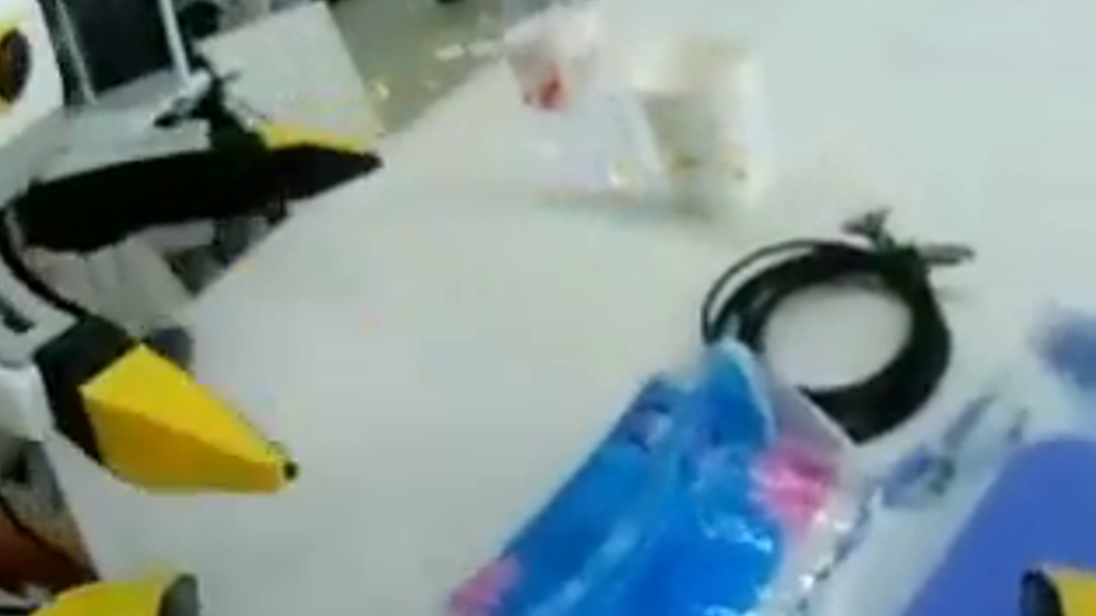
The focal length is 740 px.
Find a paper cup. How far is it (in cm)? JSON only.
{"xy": [702, 89], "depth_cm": 36.7}
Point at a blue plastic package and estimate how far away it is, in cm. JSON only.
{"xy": [663, 572], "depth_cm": 21.5}
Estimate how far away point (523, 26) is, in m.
0.421
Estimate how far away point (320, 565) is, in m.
0.291
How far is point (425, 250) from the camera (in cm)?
49.5
